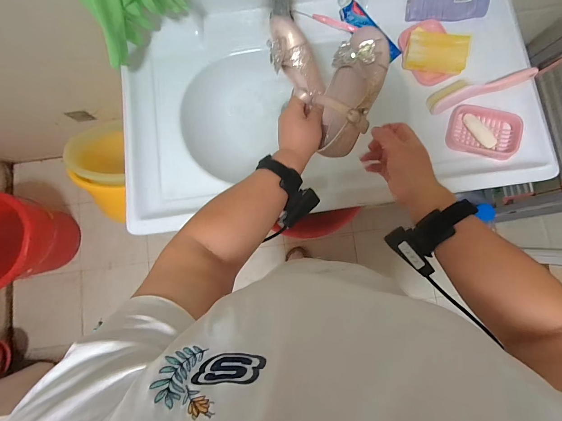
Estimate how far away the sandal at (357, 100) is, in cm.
46.1
